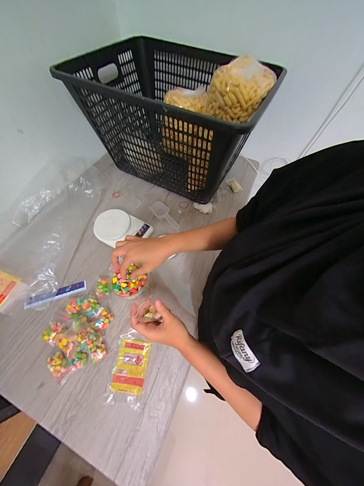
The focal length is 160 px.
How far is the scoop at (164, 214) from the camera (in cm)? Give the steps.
Edges: (153, 203), (178, 228)
Actual size ≈ 13.1 cm
Size in the image = √((178 − 153)² + (228 − 203)²) = 35 px
Distance from the camera = focal length × actual size / size in the image = 160 × 13.1 / 35 = 59.9 cm
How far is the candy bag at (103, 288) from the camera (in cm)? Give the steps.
Edges: (103, 277), (103, 299)
Actual size ≈ 6.3 cm
Size in the image = 299 − 277 = 22 px
Distance from the camera = focal length × actual size / size in the image = 160 × 6.3 / 22 = 45.8 cm
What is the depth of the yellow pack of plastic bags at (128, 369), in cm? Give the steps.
Edges: (131, 329), (115, 402)
Actual size ≈ 17.7 cm
Size in the image = √((131 − 115)² + (402 − 329)²) = 75 px
Distance from the camera = focal length × actual size / size in the image = 160 × 17.7 / 75 = 37.8 cm
